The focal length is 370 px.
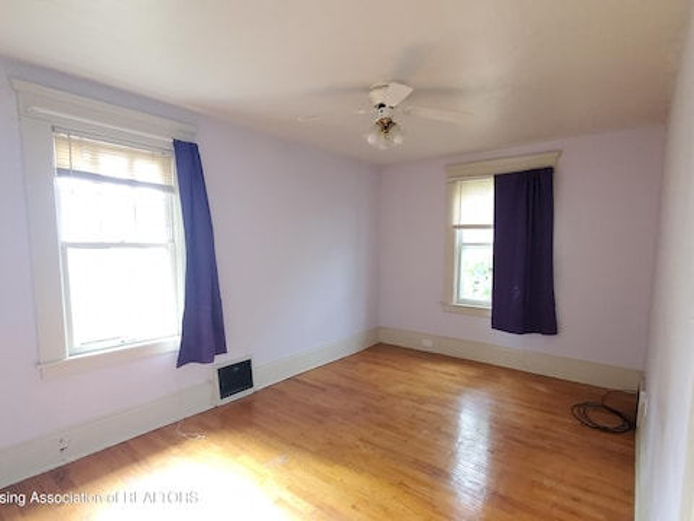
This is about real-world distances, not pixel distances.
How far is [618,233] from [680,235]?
2.70 m

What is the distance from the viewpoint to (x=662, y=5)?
5.26ft

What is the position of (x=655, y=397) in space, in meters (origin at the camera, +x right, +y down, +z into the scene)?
(1.42, 0.63, 1.71)

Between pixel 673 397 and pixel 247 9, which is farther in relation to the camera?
pixel 247 9

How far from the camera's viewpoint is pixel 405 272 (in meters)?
4.95

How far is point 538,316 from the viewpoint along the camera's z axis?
387 cm

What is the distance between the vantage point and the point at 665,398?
4.08ft

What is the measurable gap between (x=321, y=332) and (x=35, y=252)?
276 centimetres

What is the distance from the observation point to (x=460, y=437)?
2.71 m

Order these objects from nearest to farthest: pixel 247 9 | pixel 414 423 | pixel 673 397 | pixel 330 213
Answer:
1. pixel 673 397
2. pixel 247 9
3. pixel 414 423
4. pixel 330 213

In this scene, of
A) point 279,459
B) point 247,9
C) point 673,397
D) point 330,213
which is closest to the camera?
point 673,397

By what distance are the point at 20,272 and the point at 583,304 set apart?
4.57 meters

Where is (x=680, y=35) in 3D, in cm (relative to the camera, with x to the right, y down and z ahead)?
(162, -109, 180)

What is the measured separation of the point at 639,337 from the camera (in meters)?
3.42

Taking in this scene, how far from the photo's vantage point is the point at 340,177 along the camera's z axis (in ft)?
14.6

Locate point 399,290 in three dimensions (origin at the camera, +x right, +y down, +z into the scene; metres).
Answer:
(0.72, 0.40, 5.03)

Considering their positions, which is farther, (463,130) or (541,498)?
(463,130)

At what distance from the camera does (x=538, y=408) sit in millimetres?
3150

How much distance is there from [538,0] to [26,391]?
3422 mm

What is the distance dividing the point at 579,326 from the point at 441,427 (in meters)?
1.93

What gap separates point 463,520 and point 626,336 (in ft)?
8.64

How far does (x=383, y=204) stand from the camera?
16.7 feet
